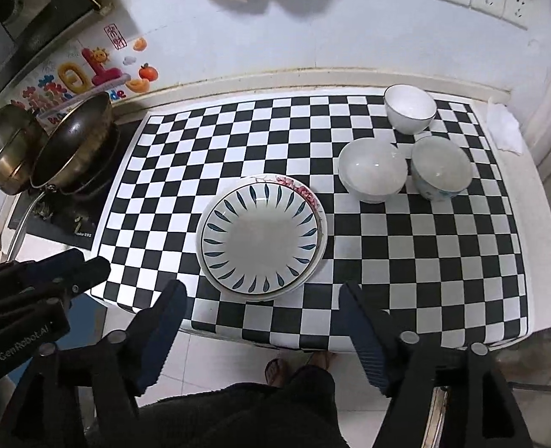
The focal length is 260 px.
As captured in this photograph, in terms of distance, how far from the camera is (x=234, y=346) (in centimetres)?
109.2

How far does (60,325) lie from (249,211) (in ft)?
1.154

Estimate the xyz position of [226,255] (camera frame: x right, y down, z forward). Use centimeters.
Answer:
(-7.6, 4.9, 40.0)

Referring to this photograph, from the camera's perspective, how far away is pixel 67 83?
56.4 cm

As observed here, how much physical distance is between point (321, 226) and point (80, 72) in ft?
2.698

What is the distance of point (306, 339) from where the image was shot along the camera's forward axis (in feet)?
1.146

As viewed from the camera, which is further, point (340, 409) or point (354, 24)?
point (340, 409)

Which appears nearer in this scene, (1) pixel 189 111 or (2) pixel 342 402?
(1) pixel 189 111

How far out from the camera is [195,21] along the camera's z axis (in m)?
0.432

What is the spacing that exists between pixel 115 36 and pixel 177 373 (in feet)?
4.469

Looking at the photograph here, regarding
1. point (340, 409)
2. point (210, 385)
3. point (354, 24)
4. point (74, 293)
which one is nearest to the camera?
point (74, 293)

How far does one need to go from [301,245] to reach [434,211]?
0.783ft

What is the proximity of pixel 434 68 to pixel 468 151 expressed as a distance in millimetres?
217

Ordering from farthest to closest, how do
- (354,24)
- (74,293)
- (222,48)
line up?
(222,48)
(354,24)
(74,293)

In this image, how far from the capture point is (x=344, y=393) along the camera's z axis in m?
0.924

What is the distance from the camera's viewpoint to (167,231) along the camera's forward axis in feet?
1.537

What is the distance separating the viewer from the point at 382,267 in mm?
371

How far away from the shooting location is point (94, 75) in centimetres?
55.7

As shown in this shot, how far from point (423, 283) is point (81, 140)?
0.899 meters

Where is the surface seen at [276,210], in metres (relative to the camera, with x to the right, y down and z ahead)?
(0.001, -0.021, 0.417)

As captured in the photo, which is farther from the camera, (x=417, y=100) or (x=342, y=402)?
(x=342, y=402)

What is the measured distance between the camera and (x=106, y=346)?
0.069 m

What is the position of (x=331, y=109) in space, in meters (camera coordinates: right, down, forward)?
(0.123, -0.246, 0.522)
